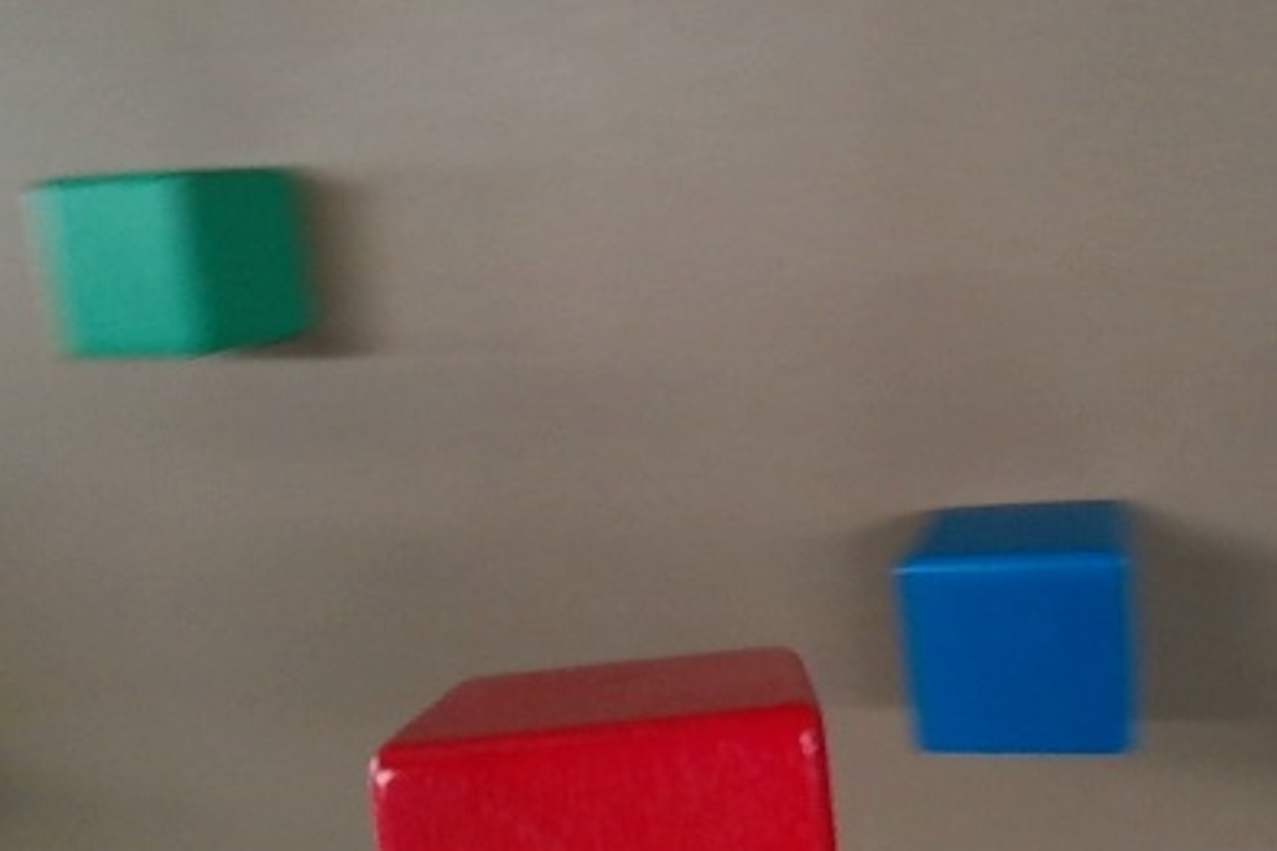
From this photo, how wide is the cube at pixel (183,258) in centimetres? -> 4.8
